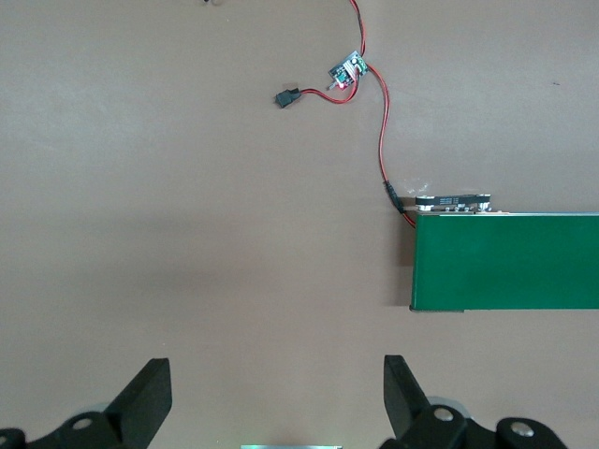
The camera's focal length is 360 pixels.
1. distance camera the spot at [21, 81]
55.6 centimetres
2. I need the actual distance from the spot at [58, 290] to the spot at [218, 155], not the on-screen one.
36.9 centimetres
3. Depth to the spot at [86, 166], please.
58.2 centimetres
